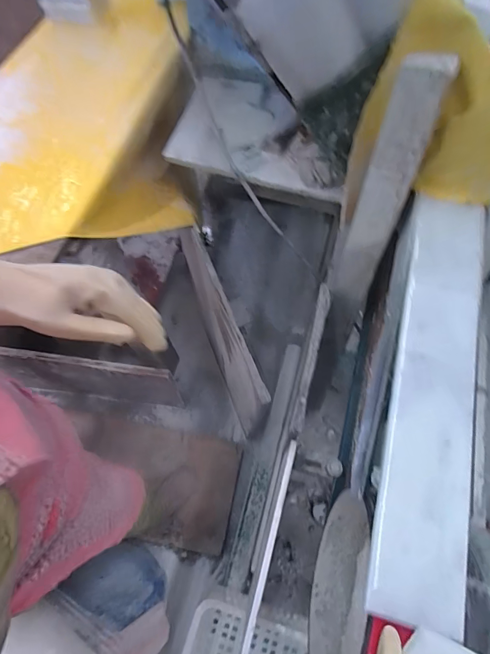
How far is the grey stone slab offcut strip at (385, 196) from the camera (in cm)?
59.2
